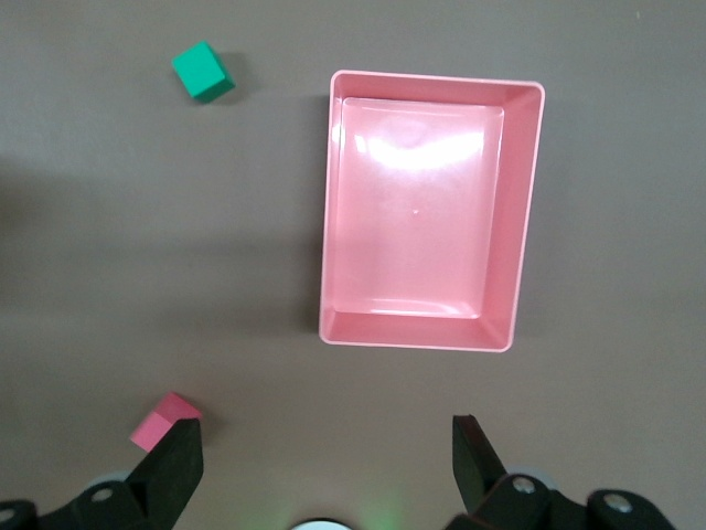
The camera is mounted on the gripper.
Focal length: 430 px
To turn away from the green cube at (x=202, y=72), should the wrist camera pan left or right? Format: JSON
Answer: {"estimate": "right"}
If the green cube at (x=202, y=72) were pushed sideways toward the image's nearest edge, would it go right or left? Format: JSON
Answer: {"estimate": "left"}
